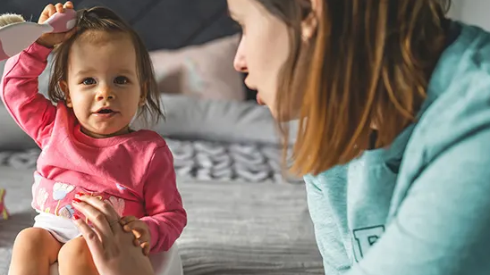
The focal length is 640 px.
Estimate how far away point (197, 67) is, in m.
2.607
